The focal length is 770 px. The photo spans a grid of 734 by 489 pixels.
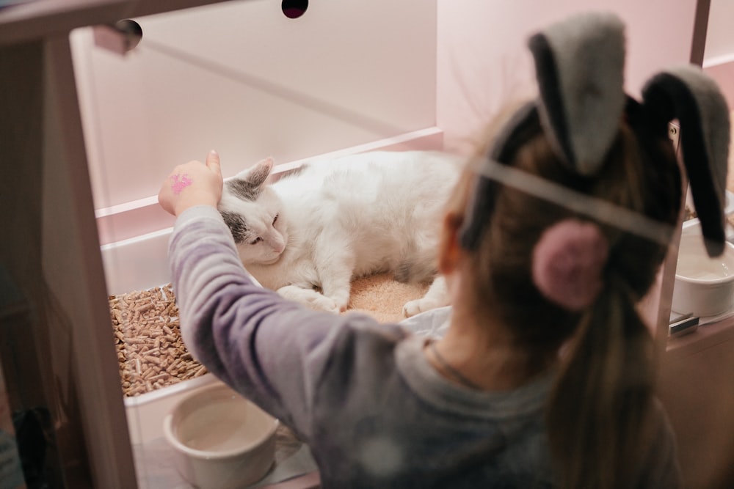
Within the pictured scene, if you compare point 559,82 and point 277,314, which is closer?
point 559,82

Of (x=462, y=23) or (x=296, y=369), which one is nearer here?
(x=296, y=369)

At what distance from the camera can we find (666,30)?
0.86 m

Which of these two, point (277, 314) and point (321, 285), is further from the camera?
point (321, 285)

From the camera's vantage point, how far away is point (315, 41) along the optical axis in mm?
954

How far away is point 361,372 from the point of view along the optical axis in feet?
2.20

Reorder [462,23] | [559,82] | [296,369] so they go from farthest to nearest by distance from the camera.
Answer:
[462,23]
[296,369]
[559,82]

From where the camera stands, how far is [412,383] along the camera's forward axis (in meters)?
0.66

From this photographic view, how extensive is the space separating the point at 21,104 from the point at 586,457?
2.06ft

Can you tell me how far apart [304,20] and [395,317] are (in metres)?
0.41

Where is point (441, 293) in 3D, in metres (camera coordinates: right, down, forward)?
(0.07, 0.05, 0.72)

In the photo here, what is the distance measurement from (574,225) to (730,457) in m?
0.75

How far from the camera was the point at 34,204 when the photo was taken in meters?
0.82

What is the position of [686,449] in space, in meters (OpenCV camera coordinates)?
(0.38, 0.25, 0.92)

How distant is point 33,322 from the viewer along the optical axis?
92cm

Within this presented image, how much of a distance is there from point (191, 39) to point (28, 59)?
18cm

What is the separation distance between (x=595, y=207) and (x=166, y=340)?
19.5 inches

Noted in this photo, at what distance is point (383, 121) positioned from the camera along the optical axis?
0.90 meters

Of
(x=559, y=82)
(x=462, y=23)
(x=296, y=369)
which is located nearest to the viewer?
(x=559, y=82)

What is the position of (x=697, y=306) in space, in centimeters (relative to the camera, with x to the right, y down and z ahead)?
(51, 10, 117)

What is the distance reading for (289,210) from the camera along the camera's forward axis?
1.01 metres

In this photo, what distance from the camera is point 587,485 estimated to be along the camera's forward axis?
0.73 metres

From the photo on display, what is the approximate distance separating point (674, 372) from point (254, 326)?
2.01ft
